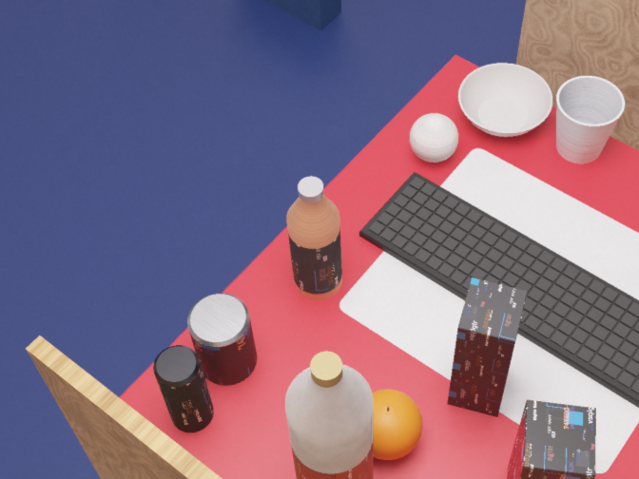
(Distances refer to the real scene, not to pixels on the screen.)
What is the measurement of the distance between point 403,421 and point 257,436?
0.624 feet

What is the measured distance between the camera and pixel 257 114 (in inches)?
105.95

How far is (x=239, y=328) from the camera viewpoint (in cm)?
122.6

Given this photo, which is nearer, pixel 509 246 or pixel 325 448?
pixel 325 448

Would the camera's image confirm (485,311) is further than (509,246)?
No

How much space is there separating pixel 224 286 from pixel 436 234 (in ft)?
3.519

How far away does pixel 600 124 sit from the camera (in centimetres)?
139.3

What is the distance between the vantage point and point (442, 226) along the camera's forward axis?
140.7 cm

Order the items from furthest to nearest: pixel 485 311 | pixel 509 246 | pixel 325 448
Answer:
1. pixel 509 246
2. pixel 485 311
3. pixel 325 448

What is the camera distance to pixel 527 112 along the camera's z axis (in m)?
1.533

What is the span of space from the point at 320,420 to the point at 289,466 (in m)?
0.267

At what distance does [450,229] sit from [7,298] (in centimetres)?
135.1

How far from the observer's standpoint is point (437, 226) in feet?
4.623

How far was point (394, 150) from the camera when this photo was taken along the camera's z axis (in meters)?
1.509

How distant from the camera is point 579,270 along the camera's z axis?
1362mm

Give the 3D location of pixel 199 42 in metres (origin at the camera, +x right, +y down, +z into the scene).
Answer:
(-0.329, -0.540, 2.848)

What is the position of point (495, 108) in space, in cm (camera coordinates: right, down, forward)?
(26.2, -19.4, 154.1)

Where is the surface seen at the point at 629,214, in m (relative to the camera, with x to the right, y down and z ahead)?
(0.429, -0.035, 1.428)

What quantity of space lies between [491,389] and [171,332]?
4.088 feet

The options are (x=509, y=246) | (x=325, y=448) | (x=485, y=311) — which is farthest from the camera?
(x=509, y=246)

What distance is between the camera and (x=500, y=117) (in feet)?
5.024

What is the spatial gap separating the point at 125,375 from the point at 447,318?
112.2cm
